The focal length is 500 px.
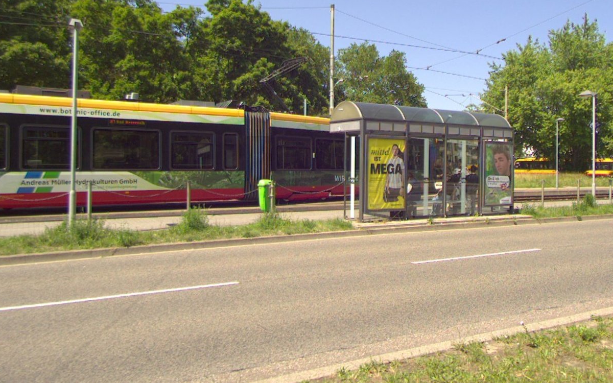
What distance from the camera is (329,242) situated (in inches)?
404

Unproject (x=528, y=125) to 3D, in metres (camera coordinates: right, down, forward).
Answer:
(31.42, -8.97, 69.37)

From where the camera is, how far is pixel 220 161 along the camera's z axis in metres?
17.2

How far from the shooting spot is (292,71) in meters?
48.6

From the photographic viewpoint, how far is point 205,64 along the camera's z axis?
43.1 meters

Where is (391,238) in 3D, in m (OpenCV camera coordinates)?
(1.84, 0.95, 10.82)

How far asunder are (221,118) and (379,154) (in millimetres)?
6661

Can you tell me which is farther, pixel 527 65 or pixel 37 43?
pixel 527 65

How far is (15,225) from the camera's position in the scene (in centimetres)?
1072

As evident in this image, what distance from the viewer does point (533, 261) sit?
319 inches

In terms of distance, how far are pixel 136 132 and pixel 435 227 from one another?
11.2 meters

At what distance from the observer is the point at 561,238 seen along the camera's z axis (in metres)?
10.8

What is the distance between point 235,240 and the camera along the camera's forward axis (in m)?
10.3

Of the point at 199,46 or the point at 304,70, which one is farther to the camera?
the point at 304,70

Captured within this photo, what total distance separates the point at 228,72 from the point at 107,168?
30367 mm

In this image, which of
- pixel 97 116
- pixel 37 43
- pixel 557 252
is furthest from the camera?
pixel 37 43

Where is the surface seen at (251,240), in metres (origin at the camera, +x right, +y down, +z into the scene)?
(-1.12, 0.97, 10.51)

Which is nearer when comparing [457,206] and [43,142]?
[457,206]

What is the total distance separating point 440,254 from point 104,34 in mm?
34238

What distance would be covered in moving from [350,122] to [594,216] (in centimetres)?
875

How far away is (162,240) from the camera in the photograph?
9.78 m

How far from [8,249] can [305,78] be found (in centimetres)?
4301

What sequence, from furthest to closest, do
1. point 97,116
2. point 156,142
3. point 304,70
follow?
point 304,70 > point 156,142 > point 97,116
